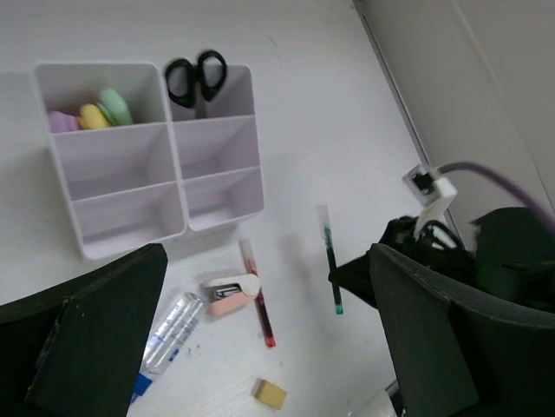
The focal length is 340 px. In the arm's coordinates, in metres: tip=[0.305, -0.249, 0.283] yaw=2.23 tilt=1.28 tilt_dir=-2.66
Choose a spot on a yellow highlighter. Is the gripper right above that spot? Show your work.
Yellow highlighter: at (91, 117)
Where the gripper would land: (153, 302)
Gap right in the image: about -0.087 m
Gap up in the image: about 0.136 m
Image right, in the arm's axes = (cos(yaw), sin(yaw)) = (cos(2.23), sin(2.23)) = (-0.612, 0.790)
Image up, in the arm's axes = (-sin(yaw), cos(yaw)) = (-0.790, -0.612)
Move = gap right * image right + gap up * image up = -0.087 * (-0.612, 0.790) + 0.136 * (-0.790, -0.612) = (-0.054, -0.152) m
Target = tip + move = (0.305, -0.249) + (-0.054, -0.152) = (0.251, -0.401) m
Distance to move = sqrt((-0.054)^2 + (-0.152)^2) = 0.161 m
Lined up (within 0.02 m)? 0.161 >= 0.02, so no
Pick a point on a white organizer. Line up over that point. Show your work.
White organizer: at (166, 199)
Where the gripper would land: (153, 302)
Gap right in the image: about -0.008 m (measured parallel to the ground, though from here the point appears right of the landing spot)
Gap up in the image: about 0.100 m
Image right, in the arm's axes = (cos(yaw), sin(yaw)) = (cos(2.23), sin(2.23)) = (-0.612, 0.790)
Image up, in the arm's axes = (-sin(yaw), cos(yaw)) = (-0.790, -0.612)
Move = gap right * image right + gap up * image up = -0.008 * (-0.612, 0.790) + 0.100 * (-0.790, -0.612) = (-0.074, -0.068) m
Target = tip + move = (0.305, -0.249) + (-0.074, -0.068) = (0.231, -0.317) m
Distance to move = sqrt((-0.074)^2 + (-0.068)^2) = 0.100 m
Already lined up (within 0.02 m)? 0.100 >= 0.02, so no
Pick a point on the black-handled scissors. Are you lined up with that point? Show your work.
Black-handled scissors: at (195, 73)
Where the gripper would land: (153, 302)
Gap right in the image: about -0.009 m (measured parallel to the ground, though from here the point appears right of the landing spot)
Gap up in the image: about 0.201 m
Image right, in the arm's axes = (cos(yaw), sin(yaw)) = (cos(2.23), sin(2.23)) = (-0.612, 0.790)
Image up, in the arm's axes = (-sin(yaw), cos(yaw)) = (-0.790, -0.612)
Move = gap right * image right + gap up * image up = -0.009 * (-0.612, 0.790) + 0.201 * (-0.790, -0.612) = (-0.153, -0.130) m
Target = tip + move = (0.305, -0.249) + (-0.153, -0.130) = (0.152, -0.379) m
Distance to move = sqrt((-0.153)^2 + (-0.130)^2) = 0.201 m
Lined up (within 0.02 m)? 0.201 >= 0.02, so no
